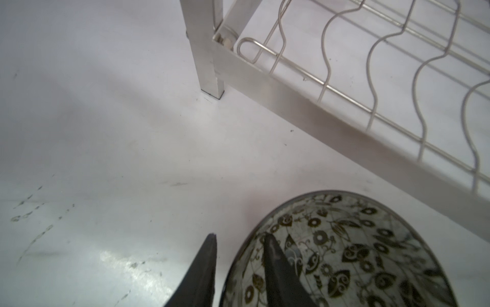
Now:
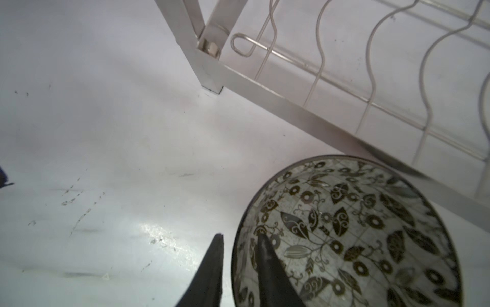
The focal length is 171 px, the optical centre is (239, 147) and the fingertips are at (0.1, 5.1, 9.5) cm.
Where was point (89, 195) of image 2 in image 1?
[52, 208]
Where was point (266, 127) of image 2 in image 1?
[268, 135]
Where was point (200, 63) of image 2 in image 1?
[212, 57]
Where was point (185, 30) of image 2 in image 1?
[203, 19]
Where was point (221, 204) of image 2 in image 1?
[216, 218]
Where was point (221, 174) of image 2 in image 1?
[218, 185]
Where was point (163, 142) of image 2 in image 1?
[153, 147]
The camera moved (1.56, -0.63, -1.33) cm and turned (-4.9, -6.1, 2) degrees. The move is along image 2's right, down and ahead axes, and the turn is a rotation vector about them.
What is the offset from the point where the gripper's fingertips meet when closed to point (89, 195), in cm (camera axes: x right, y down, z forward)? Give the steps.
Match in image 1: (52, 208)
Lens distortion: small
Corrected for the turn = (52, 208) rotated by (4.9, 6.1, -2) degrees = (94, 192)
Parallax in x = 94 - 89 = 5 px, too small to triangulate
Estimated depth ~ 16.0 cm
Right of the camera ~ -14.0 cm
Down from the camera ~ 4.2 cm
Offset = (right, down, depth) - fingertips = (-14.0, 4.2, 16.0) - (0.1, 5.1, 9.5) = (-14.1, -0.9, 6.5) cm
Would closing now pinch that exact spot? no
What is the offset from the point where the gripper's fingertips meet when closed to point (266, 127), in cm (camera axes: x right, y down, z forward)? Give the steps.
Match in image 1: (268, 135)
Lens distortion: small
Corrected for the turn = (268, 135) rotated by (4.9, 6.1, -2) degrees = (287, 118)
Parallax in x = 287 - 266 = 21 px
Pixels from centre = 287 - 239 = 48 px
Depth = (focal length * move right - pixels from centre * move ahead) / parallax = (171 * 1.56 - 48 * (-1.33)) / 21 = (266.76 - (-63.84)) / 21 = 330.6 / 21 = 15.7 cm
Right of the camera = (x - centre x) * depth / focal length = (266 - 239) * 15.7 / 171 = 2.5 cm
Down from the camera = (y - centre y) * depth / focal length = (127 - 147) * 15.7 / 171 = -1.8 cm
Offset = (right, down, depth) - fingertips = (2.5, -1.8, 15.7) - (0.1, 5.1, 9.5) = (2.4, -6.9, 6.2) cm
Would closing now pinch that exact spot? no
